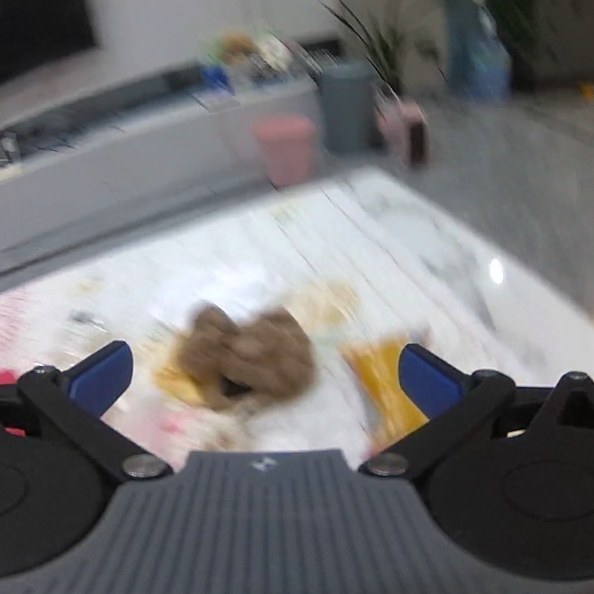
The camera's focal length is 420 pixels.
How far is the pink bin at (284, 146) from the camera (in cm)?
156.9
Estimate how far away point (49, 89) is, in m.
1.579
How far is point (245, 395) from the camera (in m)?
0.356
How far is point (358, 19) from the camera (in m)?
1.904
